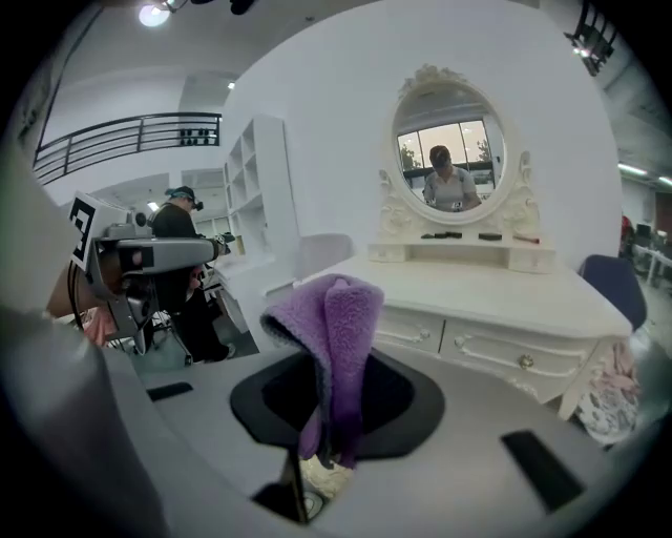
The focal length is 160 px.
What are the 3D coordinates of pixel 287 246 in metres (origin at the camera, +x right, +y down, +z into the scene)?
(-0.403, -0.139, 1.169)

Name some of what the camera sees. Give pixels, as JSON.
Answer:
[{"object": "oval mirror", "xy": [448, 158]}, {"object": "cloth", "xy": [334, 337]}]

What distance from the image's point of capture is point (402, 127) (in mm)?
555

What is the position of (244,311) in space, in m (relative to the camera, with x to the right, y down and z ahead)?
(-0.649, 0.319, 0.952)

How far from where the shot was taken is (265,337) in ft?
3.497

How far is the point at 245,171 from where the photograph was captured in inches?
42.78

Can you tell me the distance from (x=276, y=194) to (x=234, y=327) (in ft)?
5.098

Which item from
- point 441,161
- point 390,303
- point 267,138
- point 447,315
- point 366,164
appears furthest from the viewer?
point 267,138

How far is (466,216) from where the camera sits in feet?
1.624

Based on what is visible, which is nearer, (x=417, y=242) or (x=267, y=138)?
(x=417, y=242)

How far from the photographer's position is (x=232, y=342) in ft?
4.377

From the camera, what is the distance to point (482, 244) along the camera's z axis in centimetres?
41.7

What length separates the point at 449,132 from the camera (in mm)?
454

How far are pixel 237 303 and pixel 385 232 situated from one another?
1010 mm

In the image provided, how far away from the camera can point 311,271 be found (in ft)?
3.870

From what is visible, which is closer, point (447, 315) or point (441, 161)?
point (447, 315)

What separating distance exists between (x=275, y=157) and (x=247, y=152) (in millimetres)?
297

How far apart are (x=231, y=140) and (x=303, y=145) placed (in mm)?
1847
